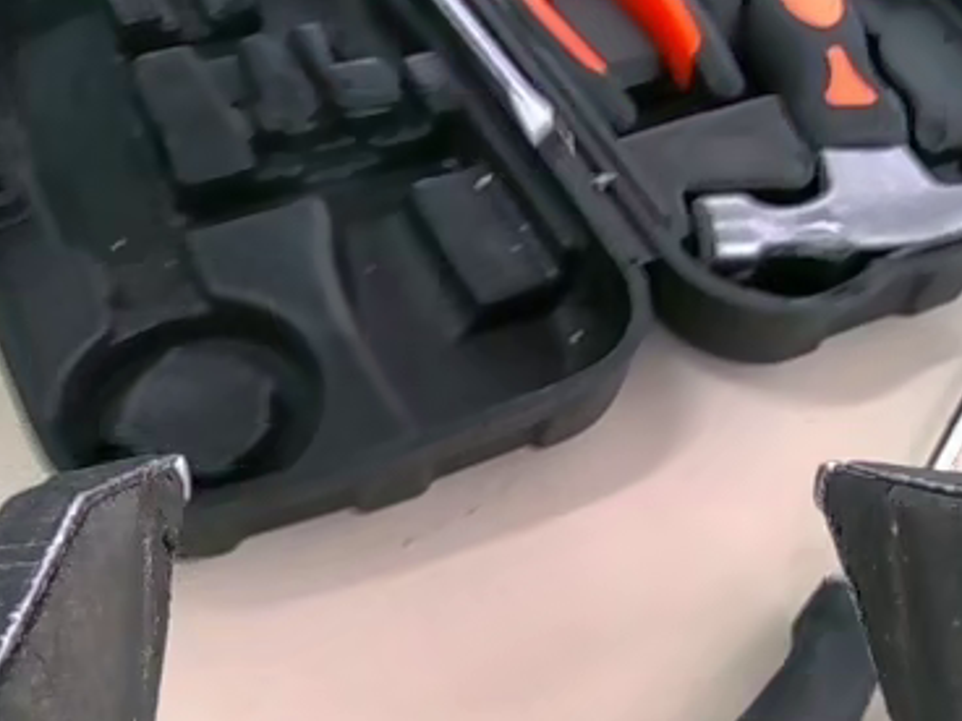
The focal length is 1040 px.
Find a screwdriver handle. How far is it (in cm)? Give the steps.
Location: (801, 27)
Edges: (748, 62), (853, 10)
Size in pixels = √((853 - 748)² + (62 - 10)²) = 117 px
Real size ≈ 3.4 cm
Depth = focal length · real size / size in pixels = 1040 · 3.4 / 117 = 30.2 cm
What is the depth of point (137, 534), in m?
0.09
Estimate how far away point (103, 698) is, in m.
0.08
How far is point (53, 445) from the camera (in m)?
0.22
